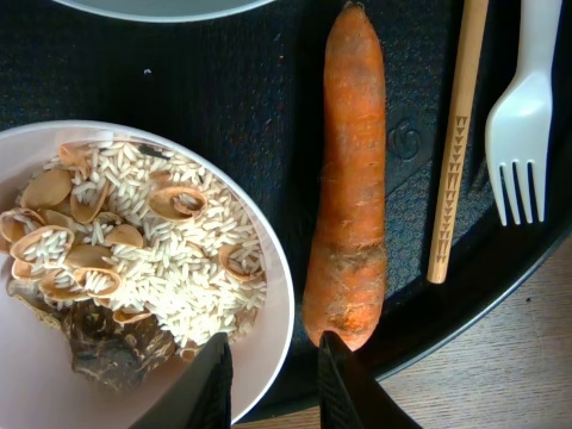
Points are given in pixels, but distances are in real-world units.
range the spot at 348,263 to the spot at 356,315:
0.020 metres
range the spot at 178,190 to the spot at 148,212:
0.013 metres
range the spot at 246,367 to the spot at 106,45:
0.126 metres
